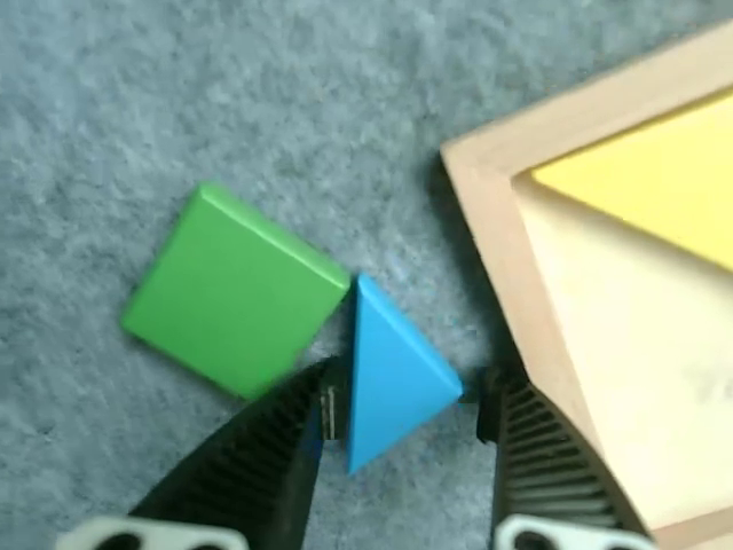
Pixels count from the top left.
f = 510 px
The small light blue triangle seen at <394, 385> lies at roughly 4.3 in from the camera.
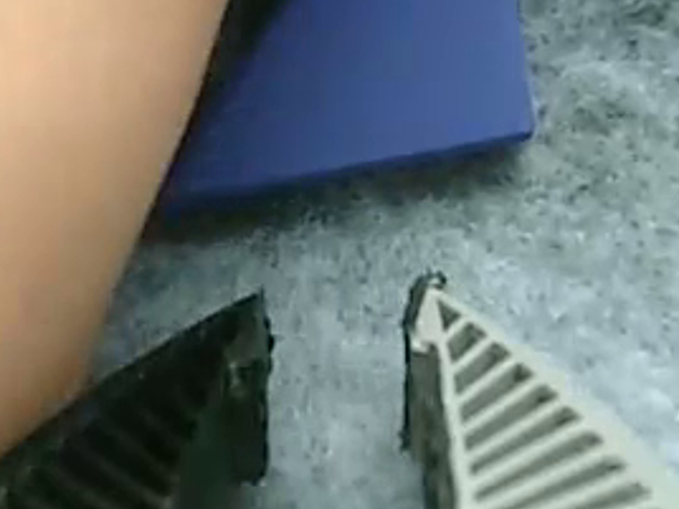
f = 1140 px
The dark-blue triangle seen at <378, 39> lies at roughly 5.3 in from the camera.
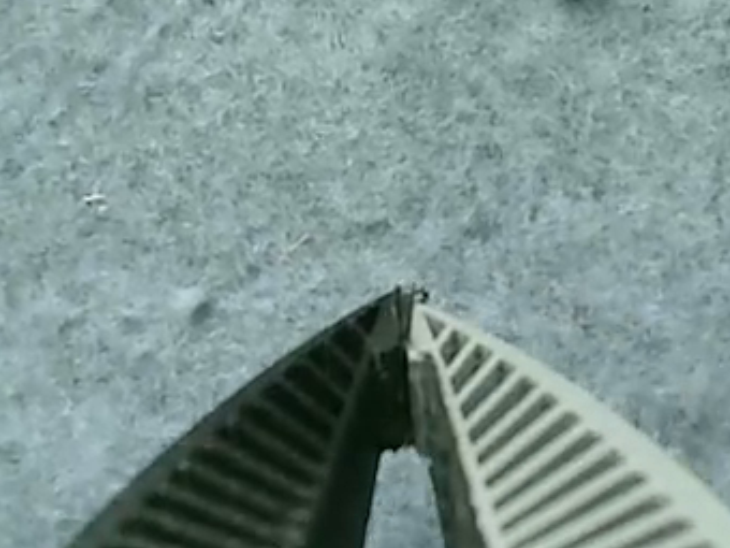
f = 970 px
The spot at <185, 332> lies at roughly 6.2 in from the camera.
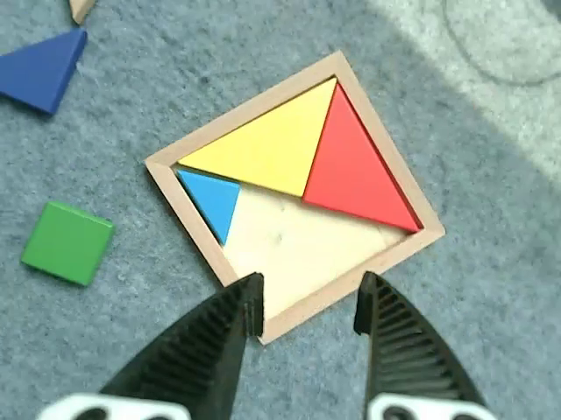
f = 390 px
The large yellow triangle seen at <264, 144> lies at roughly 8.2 in from the camera.
